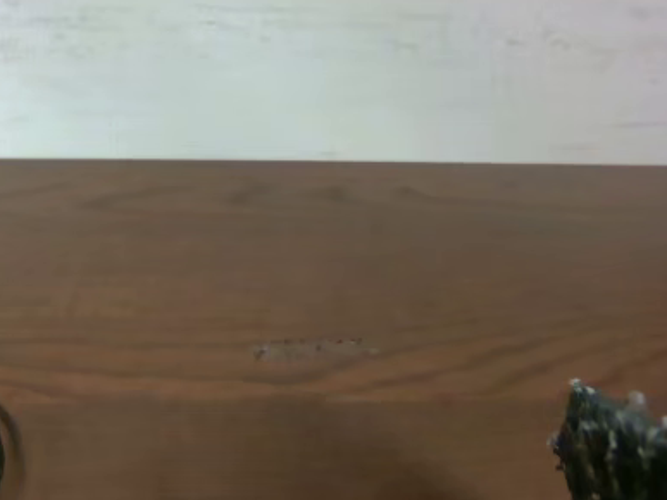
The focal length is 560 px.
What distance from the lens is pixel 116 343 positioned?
343 millimetres

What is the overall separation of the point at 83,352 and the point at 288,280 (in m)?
0.156

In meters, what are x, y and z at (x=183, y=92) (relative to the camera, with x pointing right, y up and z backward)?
(-0.152, 0.159, -0.553)

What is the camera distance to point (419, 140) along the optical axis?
0.617 m

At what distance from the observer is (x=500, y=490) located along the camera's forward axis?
0.940 feet

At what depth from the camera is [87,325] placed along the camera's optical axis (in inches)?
13.94

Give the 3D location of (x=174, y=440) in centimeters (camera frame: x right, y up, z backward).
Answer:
(-8.4, -10.1, -28.6)

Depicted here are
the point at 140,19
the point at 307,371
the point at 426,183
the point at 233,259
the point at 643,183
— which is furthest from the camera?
the point at 643,183

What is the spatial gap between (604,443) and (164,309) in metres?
0.328

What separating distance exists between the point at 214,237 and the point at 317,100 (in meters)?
0.201

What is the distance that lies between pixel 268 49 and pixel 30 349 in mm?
358

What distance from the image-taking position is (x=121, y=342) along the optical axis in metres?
0.345

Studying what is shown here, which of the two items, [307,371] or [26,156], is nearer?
[307,371]

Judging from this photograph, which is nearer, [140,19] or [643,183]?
[140,19]

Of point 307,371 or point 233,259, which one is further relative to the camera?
point 233,259

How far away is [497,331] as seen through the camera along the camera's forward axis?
39.4cm

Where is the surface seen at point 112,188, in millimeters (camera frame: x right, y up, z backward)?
(-214, 59, -520)

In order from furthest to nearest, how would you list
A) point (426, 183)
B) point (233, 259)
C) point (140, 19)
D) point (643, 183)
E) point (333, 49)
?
point (643, 183) > point (426, 183) > point (333, 49) > point (140, 19) > point (233, 259)

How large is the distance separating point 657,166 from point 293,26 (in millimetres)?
439

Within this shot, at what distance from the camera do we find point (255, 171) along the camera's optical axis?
0.581 m

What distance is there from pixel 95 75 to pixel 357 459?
1.460ft

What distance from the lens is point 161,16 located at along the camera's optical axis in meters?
0.512

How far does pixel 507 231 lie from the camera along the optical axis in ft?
1.693
